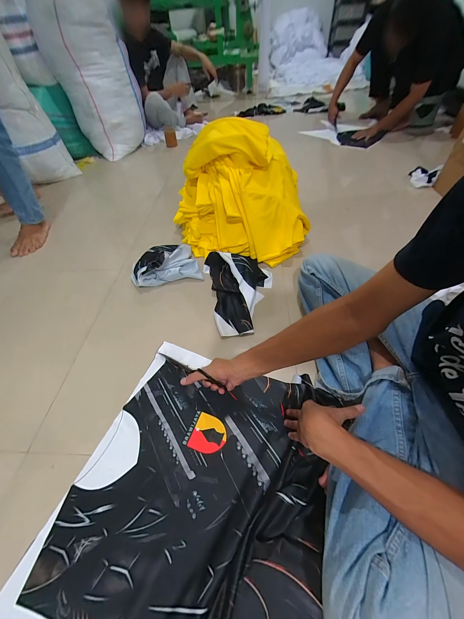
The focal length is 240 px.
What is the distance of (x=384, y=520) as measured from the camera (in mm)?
315

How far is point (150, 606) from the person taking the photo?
1.206 feet

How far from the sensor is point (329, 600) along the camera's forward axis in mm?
289

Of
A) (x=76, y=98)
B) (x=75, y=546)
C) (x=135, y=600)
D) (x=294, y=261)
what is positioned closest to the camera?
(x=135, y=600)

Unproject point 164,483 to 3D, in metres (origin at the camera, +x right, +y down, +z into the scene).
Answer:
(-0.133, 0.340, 0.469)

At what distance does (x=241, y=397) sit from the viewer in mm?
569

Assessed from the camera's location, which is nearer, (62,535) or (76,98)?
(62,535)

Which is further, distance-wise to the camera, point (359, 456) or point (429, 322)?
point (429, 322)

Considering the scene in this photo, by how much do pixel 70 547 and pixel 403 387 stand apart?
66.8cm

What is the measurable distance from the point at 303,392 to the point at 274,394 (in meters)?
0.067

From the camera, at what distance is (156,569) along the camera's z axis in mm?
393

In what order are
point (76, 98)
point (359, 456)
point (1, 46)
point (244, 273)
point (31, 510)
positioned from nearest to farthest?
point (359, 456) → point (31, 510) → point (244, 273) → point (1, 46) → point (76, 98)

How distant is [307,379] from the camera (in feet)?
1.919

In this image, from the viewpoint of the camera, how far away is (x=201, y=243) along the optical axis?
3.014ft

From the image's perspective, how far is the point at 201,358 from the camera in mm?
641

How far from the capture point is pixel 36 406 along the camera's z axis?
43.19 inches

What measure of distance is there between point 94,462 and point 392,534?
21.02 inches

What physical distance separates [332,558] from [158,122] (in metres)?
2.740

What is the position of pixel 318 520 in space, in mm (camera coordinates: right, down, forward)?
(147, 359, 408)

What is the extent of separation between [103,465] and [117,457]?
0.031m

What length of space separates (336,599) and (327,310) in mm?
357

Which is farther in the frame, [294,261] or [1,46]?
[1,46]

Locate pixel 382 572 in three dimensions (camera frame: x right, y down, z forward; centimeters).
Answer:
(17.0, 29.7, 27.1)
